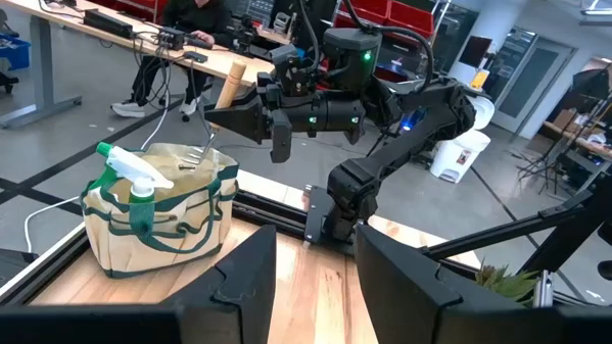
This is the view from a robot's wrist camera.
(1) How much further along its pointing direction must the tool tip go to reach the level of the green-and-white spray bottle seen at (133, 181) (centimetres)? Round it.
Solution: 28
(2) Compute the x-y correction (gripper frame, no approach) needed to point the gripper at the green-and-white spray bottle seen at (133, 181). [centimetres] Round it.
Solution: 20 left, 7 down
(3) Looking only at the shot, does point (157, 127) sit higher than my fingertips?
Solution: yes
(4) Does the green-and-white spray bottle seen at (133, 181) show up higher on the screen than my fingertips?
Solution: yes
